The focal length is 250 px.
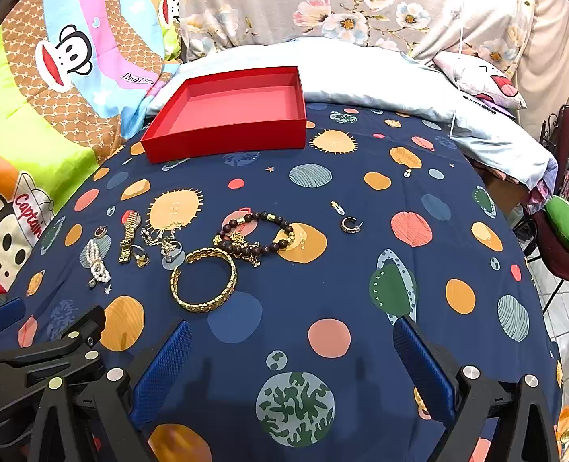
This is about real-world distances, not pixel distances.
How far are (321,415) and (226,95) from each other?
543 mm

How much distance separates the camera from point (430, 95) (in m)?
0.524

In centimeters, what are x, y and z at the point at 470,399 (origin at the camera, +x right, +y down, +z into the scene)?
(5.5, 4.8, 4.4)

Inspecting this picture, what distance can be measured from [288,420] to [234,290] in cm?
10.6

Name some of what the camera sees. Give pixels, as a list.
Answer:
- lone hoop earring (350, 224)

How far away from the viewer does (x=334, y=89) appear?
460 millimetres

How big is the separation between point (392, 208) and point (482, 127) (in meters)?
0.476

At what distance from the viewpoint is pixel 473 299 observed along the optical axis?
0.169 meters

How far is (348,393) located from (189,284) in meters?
0.149

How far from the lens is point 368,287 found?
187mm

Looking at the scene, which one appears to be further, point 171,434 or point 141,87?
point 141,87

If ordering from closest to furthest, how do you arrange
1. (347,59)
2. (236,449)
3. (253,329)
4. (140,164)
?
(236,449) < (253,329) < (140,164) < (347,59)

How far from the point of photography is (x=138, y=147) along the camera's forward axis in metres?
0.396

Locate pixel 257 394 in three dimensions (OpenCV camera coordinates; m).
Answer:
(-0.019, 0.105, 0.136)

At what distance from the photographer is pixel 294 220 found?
0.789 ft

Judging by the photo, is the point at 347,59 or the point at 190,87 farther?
the point at 347,59

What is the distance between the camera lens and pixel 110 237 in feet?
0.784

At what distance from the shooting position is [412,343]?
8.8 centimetres
